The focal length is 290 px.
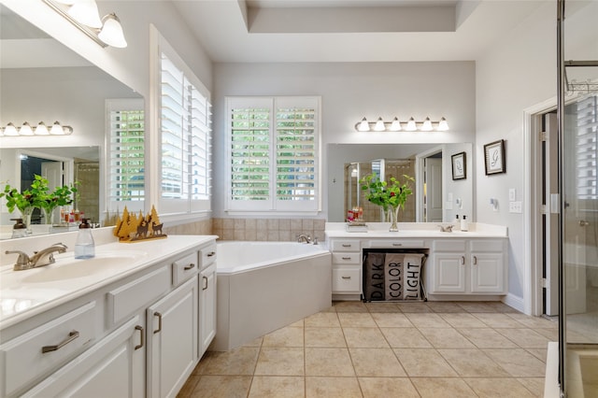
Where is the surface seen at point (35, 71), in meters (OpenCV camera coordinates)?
(-1.15, -0.56, 1.25)

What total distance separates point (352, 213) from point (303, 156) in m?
0.95

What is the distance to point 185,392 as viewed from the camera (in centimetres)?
171

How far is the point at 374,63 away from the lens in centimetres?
366

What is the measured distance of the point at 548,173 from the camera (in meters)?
2.77

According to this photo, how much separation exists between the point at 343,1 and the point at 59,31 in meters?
2.51

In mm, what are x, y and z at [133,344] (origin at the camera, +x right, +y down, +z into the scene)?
(-641, 561, 1109)

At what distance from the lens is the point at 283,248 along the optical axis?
3477 mm

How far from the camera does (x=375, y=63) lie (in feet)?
12.0

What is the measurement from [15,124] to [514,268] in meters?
4.06

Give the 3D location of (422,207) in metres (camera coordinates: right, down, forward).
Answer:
(1.59, 0.11, 3.69)

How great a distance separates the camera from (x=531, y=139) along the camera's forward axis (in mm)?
2803

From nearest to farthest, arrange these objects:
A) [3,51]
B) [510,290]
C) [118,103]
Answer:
1. [3,51]
2. [118,103]
3. [510,290]

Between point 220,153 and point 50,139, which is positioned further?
point 220,153

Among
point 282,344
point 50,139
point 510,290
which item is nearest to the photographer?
point 50,139

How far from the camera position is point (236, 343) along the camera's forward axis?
2236 millimetres

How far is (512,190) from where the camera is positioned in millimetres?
3021

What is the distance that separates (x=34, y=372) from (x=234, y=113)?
3345 mm

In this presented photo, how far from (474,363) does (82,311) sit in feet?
7.80

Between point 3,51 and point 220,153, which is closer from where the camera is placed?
point 3,51

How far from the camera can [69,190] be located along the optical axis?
1419mm

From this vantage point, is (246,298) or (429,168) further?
(429,168)

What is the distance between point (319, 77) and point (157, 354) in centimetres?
340
